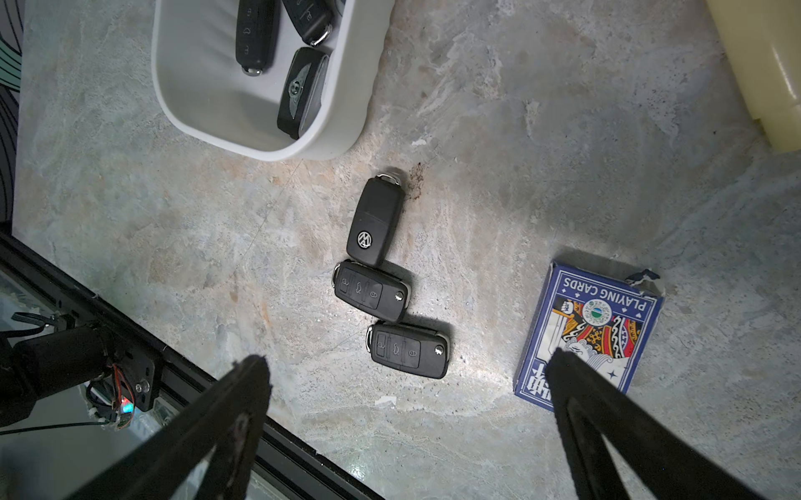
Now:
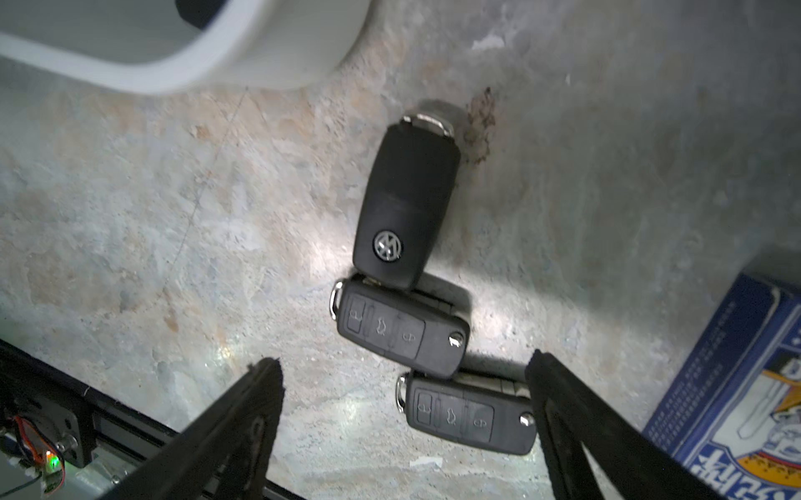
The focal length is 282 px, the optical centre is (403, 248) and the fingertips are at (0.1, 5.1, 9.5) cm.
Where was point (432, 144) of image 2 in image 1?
[389, 188]
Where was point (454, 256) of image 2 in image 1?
[403, 251]
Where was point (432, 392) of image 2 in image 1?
[386, 333]
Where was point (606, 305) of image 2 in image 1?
[486, 281]
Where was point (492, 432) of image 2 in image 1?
[419, 360]
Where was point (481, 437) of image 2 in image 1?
[413, 363]
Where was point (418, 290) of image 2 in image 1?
[383, 271]
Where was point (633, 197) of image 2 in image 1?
[492, 218]
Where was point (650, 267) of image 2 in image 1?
[505, 257]
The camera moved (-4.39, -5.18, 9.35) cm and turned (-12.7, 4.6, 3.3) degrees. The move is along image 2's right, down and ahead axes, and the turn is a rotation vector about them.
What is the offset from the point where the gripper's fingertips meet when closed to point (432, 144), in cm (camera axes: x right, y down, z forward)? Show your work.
In image 1: (389, 188)
Lens distortion: small
Without the rotation = (389, 188) rotated by (12.7, -4.6, -3.3) degrees = (358, 119)
Shift in x = 358 − 432 = -74 px
Pixels from centre = 358 − 403 = -45 px
Depth = (focal length × move right − pixels from centre × move ahead) ÷ shift = (282 × (-4.39) − (-45) × 9.35) ÷ (-74) = (-1237.98 − (-420.75)) ÷ (-74) = -817.23 ÷ (-74) = 11.0 cm
Right of the camera ≈ 1.1 cm
Down from the camera ≈ -3.8 cm
Offset = (right, down, depth) − fingertips = (1.1, -3.8, 11.0) − (0.1, 5.1, 9.5) = (1.0, -8.9, 1.5) cm
Would closing now pinch that exact spot? no
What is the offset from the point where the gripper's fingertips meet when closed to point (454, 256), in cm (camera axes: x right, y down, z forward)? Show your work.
In image 1: (403, 251)
Lens distortion: small
Without the rotation = (403, 251) rotated by (12.7, -4.6, -3.3) degrees = (378, 188)
Shift in x = 378 − 454 = -76 px
Pixels from centre = 378 − 403 = -25 px
Depth = (focal length × move right − pixels from centre × move ahead) ÷ shift = (282 × (-4.39) − (-25) × 9.35) ÷ (-76) = (-1237.98 − (-233.75)) ÷ (-76) = -1004.23 ÷ (-76) = 13.2 cm
Right of the camera = (x − centre x) × depth ÷ focal length = (454 − 403) × 13.2 ÷ 282 = 2.4 cm
Down from the camera = (y − centre y) × depth ÷ focal length = (256 − 248) × 13.2 ÷ 282 = 0.4 cm
Offset = (right, down, depth) − fingertips = (2.4, 0.4, 13.2) − (0.1, 5.1, 9.5) = (2.3, -4.7, 3.7) cm
Would closing now pinch that exact spot? no
